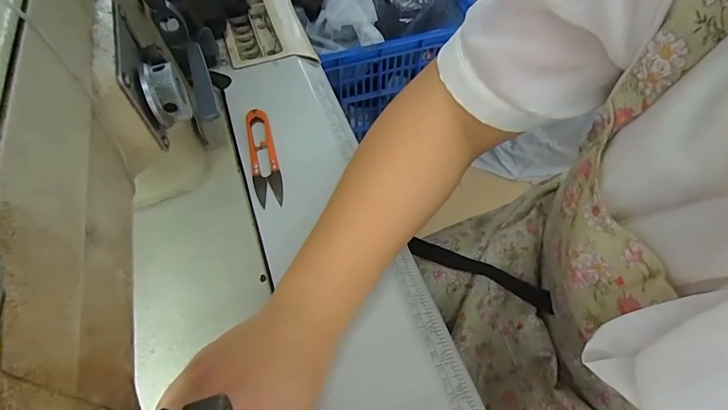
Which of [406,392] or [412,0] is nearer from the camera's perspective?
[406,392]

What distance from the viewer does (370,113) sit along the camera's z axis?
843mm

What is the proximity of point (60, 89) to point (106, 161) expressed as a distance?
51 millimetres

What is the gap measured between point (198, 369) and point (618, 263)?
0.264 m

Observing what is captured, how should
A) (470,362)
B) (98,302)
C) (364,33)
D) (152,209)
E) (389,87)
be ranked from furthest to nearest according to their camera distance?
(389,87) > (364,33) > (470,362) > (152,209) > (98,302)

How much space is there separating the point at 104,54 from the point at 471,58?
218 mm

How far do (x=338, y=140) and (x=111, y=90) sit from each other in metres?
0.234

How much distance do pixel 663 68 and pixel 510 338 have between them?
32.4 cm

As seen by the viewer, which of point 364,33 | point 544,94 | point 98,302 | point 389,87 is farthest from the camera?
point 389,87

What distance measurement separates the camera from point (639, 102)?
0.227 metres

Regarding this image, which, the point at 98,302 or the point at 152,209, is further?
the point at 152,209

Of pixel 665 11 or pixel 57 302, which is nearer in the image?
pixel 57 302

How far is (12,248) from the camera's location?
0.112m

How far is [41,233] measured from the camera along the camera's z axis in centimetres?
12.6

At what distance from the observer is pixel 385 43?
696 millimetres

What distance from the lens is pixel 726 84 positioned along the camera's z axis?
184 mm

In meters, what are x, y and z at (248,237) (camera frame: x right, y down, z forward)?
(-0.100, 0.028, 0.347)

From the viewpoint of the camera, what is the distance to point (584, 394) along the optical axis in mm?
396

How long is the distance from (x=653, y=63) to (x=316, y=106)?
0.312m

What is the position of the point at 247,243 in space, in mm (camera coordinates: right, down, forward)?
(-99, 33, 343)

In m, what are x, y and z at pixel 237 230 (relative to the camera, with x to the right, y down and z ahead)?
(-0.109, 0.022, 0.348)

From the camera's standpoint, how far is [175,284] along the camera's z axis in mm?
327

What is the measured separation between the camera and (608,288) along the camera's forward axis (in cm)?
25.3
